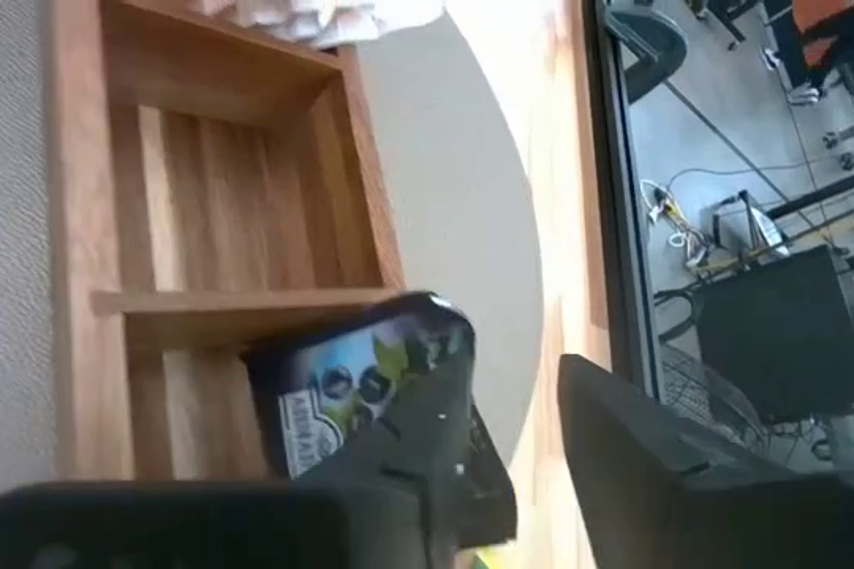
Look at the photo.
The dark tea packet at column 358, row 388 — depth? Tell me briefly. Answer: Maybe 5.3 inches.
Where does the dark tea packet at column 358, row 388 sit laterally compared with the fingertips? Tell me briefly. Answer: Maybe 1.6 inches to the left.
